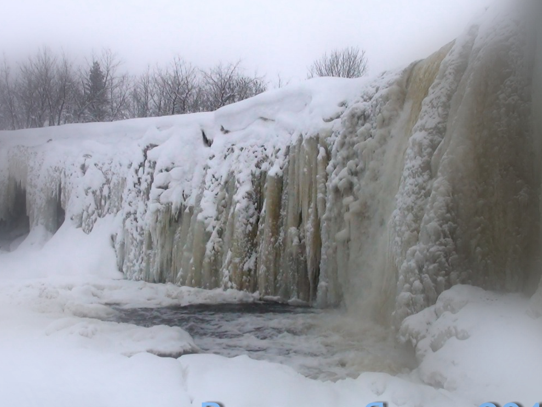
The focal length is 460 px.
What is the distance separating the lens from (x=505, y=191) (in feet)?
12.3

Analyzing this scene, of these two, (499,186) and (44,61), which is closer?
(499,186)

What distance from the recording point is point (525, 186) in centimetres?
364

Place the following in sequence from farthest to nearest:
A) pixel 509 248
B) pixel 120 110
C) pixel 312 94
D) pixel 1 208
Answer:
pixel 120 110
pixel 1 208
pixel 312 94
pixel 509 248

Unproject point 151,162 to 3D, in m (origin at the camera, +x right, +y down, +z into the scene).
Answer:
(-2.49, -0.85, 9.43)

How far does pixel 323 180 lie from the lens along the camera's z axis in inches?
258

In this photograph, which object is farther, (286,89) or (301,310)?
(286,89)

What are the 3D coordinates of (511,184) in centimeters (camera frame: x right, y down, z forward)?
(192, -15, 373)

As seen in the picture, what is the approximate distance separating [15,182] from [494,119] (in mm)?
11714

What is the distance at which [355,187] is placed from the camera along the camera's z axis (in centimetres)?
596

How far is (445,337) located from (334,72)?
18169 millimetres

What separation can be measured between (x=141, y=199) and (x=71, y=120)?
9814mm

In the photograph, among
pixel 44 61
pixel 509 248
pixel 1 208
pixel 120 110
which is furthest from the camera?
pixel 120 110

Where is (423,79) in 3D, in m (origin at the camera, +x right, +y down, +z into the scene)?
(1.67, -1.36, 5.09)

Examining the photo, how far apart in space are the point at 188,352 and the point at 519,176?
312 cm

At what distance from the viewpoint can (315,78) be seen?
7.41m

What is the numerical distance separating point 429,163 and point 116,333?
11.0 feet

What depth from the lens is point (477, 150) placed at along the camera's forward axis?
3.92 meters

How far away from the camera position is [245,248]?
768 cm

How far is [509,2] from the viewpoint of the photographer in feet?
9.01

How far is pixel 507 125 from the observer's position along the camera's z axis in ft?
12.3

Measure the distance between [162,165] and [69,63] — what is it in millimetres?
2799

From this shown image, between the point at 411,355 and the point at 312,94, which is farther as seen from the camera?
the point at 312,94
